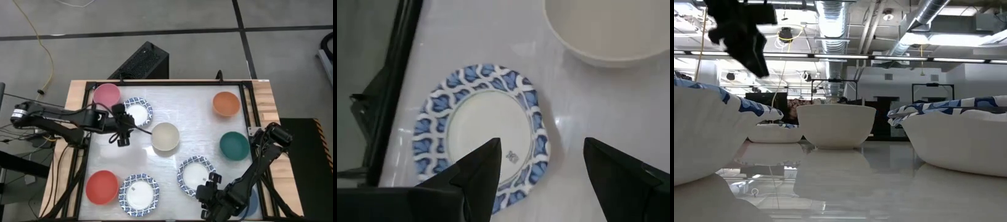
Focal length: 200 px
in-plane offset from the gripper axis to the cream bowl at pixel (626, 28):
Right by 0.122m and up by 0.071m.
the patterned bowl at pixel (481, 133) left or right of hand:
Left.
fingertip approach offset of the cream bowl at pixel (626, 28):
0.182m.
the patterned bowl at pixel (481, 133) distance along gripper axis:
0.172m.
